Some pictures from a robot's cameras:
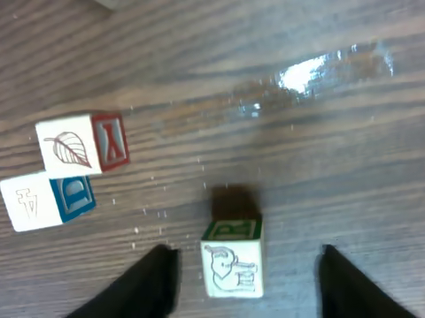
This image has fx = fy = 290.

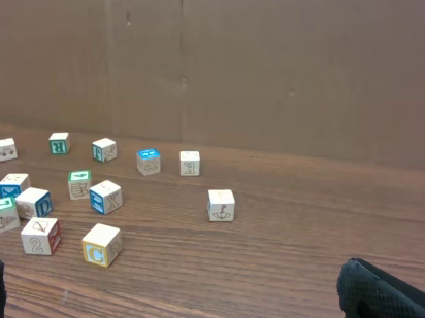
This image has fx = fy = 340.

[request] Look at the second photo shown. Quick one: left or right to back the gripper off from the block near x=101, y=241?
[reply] Right
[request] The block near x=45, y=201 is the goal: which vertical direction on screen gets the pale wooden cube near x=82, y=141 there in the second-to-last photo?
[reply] Down
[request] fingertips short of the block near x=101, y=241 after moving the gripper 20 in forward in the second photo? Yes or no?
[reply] No
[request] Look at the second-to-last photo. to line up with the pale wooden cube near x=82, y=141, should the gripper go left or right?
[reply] Left
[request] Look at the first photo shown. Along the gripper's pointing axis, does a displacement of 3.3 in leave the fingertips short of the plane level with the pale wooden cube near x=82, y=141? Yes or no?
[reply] No
